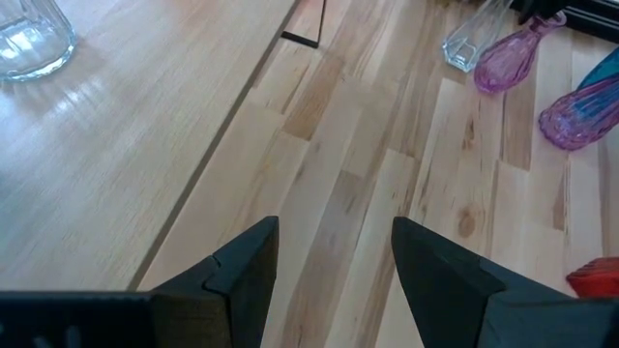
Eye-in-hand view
does the gripper need to shift left to line up with the ribbed pink vase near 506,61 Answer: no
Relative to the claw's center line in the wrist camera, how far up or down is the ribbed pink vase near 506,61? Answer in a sentence. Answer: In the tool frame, the up-or-down offset from the tool line to the ribbed pink vase near 506,61 is 5.9 cm up.
How much further along its pointing direction must the tool tip go to reach the level of the ribbed pink vase near 506,61? Answer in a sentence. Answer: For the fingertips to be even with the ribbed pink vase near 506,61, the arm must advance 32.3 cm.
